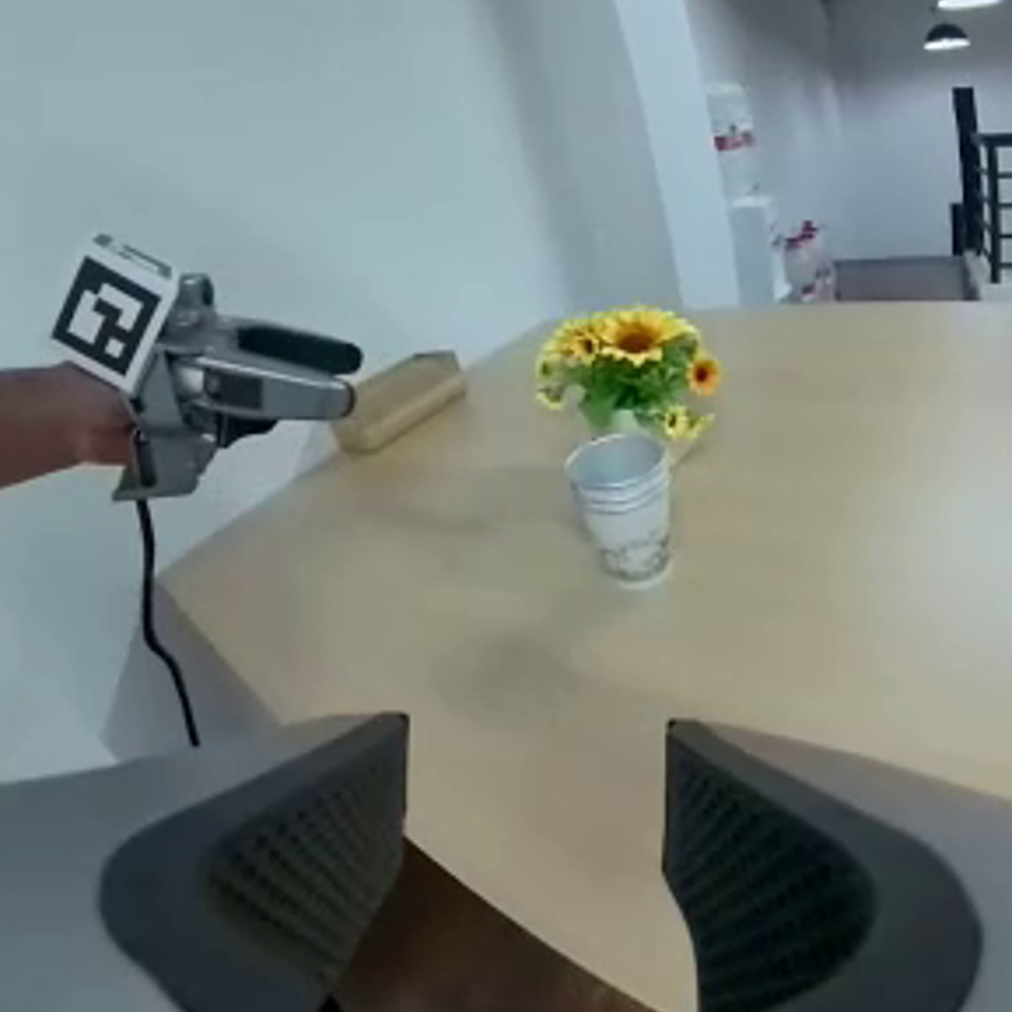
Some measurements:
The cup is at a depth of 37.1 cm.
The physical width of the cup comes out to 6.9 cm.
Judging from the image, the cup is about 11.3 cm long.
